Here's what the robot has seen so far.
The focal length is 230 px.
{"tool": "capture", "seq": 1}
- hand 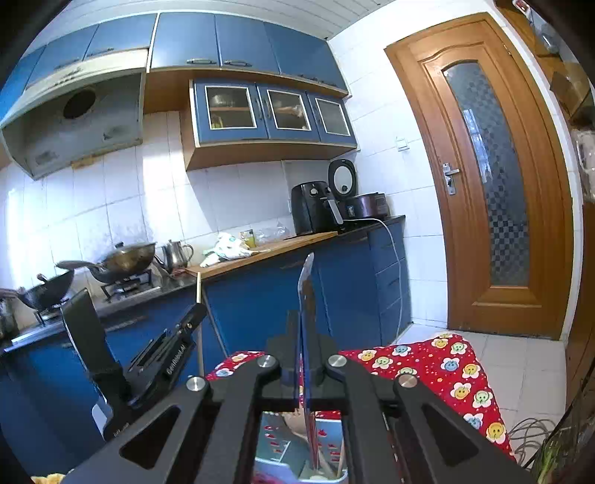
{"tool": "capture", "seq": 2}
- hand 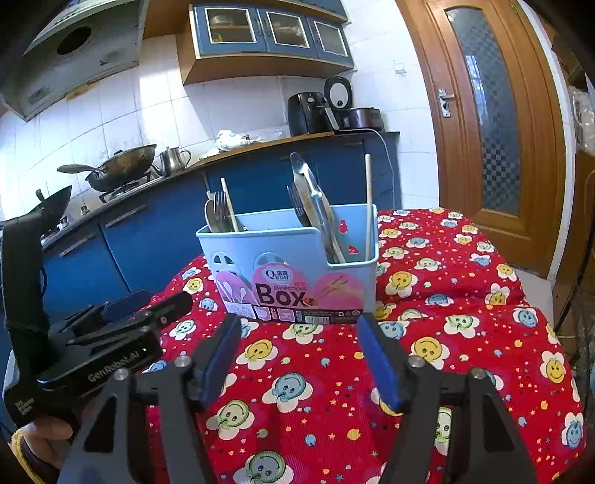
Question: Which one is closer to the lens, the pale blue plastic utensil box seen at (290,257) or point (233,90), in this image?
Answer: The pale blue plastic utensil box seen at (290,257).

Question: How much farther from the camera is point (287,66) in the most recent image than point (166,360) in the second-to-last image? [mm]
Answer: 875 mm.

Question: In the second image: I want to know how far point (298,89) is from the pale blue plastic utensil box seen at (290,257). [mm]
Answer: 1589 mm.

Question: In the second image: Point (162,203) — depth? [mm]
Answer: 597 mm.

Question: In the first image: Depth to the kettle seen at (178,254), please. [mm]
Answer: 987 mm.

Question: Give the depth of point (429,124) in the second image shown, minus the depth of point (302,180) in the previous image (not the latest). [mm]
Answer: -484 mm.

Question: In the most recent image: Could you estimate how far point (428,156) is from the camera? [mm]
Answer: 1163 mm.

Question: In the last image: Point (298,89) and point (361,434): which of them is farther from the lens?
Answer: Point (298,89).

